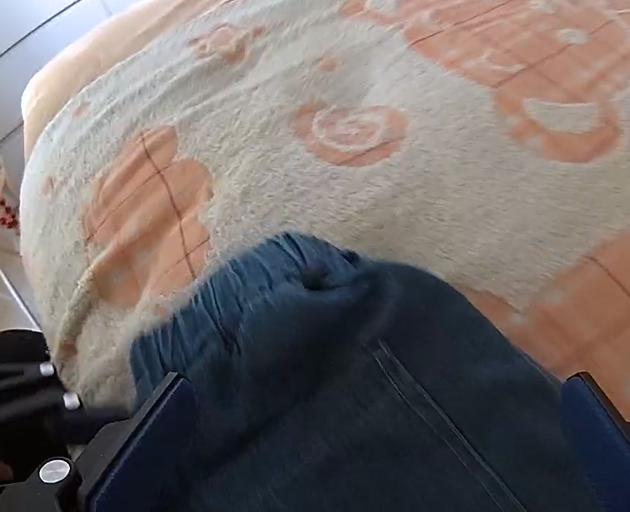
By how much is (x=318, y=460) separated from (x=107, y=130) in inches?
11.44

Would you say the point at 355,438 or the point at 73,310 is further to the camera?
the point at 73,310

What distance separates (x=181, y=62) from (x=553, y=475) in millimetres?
372

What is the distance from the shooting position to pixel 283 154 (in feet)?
0.832

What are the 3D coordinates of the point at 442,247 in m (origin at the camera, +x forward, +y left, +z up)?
(0.201, -0.059, 0.004)

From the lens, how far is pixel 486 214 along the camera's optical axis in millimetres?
205

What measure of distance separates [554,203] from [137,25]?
0.467 meters

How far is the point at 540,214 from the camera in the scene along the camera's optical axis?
198mm

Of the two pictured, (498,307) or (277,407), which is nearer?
(277,407)

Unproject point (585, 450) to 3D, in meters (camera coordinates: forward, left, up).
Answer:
(0.083, -0.061, -0.046)

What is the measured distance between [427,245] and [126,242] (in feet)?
0.552

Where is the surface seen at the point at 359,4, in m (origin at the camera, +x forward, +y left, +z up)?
(0.337, -0.032, 0.213)

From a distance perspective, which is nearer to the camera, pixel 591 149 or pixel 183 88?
pixel 591 149

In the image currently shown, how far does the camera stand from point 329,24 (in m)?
0.327

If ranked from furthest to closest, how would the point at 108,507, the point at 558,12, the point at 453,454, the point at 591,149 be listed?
the point at 558,12, the point at 591,149, the point at 453,454, the point at 108,507

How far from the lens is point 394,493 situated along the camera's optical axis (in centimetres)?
12.6

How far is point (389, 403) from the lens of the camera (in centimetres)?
13.3

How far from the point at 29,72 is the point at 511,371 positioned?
1.218m

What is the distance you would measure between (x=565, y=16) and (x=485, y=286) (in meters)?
0.264

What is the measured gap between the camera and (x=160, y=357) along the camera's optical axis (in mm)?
156

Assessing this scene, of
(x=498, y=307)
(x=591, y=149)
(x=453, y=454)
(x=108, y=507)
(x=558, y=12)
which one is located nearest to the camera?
(x=108, y=507)

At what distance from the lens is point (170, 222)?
9.62 inches

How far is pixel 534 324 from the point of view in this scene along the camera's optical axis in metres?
0.171
